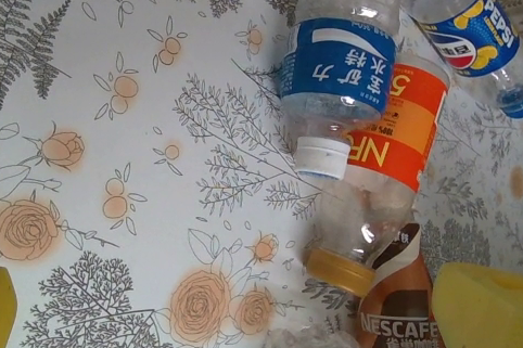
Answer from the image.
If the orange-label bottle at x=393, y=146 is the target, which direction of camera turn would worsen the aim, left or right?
left

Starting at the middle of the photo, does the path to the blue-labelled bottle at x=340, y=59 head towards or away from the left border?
away from

